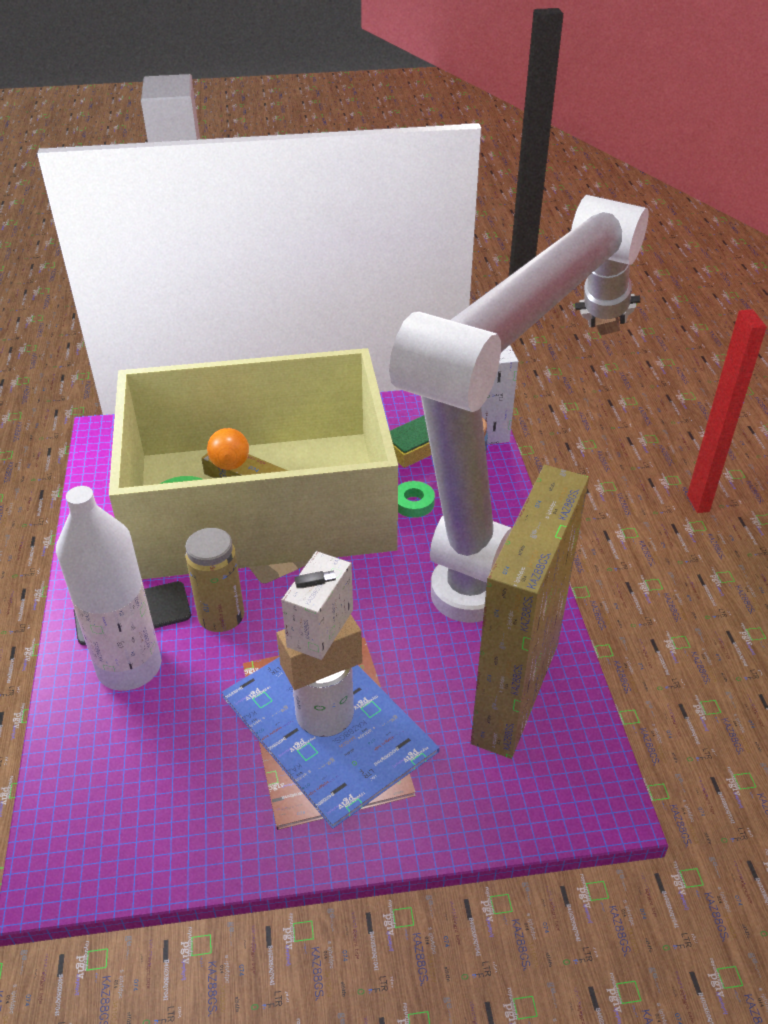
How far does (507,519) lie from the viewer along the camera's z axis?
5.032 ft

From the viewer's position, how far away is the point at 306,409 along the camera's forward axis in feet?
5.361

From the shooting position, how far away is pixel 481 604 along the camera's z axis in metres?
1.357

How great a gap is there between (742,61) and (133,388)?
334.0 centimetres

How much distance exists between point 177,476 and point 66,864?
0.677 meters

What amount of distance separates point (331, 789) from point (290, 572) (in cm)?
38.4

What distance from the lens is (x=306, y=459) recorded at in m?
1.639

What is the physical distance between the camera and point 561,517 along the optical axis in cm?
108.8

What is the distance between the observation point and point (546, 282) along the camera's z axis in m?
1.165

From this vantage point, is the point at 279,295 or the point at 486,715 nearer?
the point at 486,715

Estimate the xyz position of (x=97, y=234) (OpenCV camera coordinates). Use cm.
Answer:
(-53.0, -51.4, 179.7)

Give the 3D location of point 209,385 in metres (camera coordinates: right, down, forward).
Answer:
(-0.282, -0.205, 1.572)

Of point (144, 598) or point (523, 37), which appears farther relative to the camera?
point (523, 37)

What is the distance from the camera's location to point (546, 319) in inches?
141.10

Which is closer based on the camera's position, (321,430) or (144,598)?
(144,598)

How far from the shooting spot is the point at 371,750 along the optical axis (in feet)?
3.940

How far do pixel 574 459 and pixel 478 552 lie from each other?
69.68 inches
